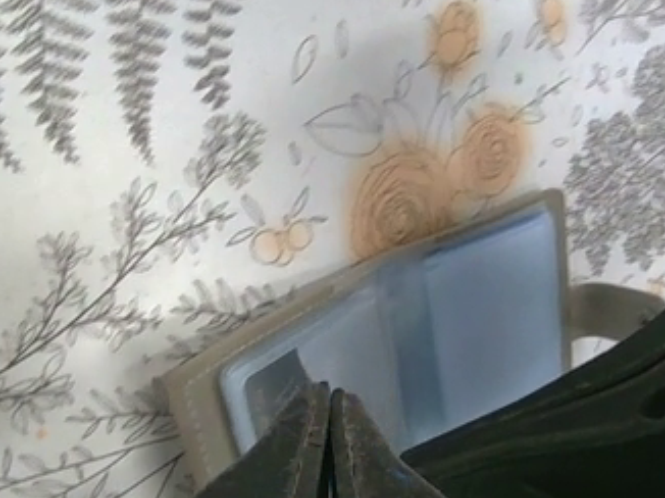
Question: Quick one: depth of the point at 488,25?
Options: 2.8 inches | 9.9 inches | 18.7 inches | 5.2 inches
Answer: 9.9 inches

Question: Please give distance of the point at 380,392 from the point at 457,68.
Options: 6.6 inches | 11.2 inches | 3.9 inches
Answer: 3.9 inches

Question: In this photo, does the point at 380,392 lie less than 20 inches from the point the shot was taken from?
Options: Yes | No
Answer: Yes

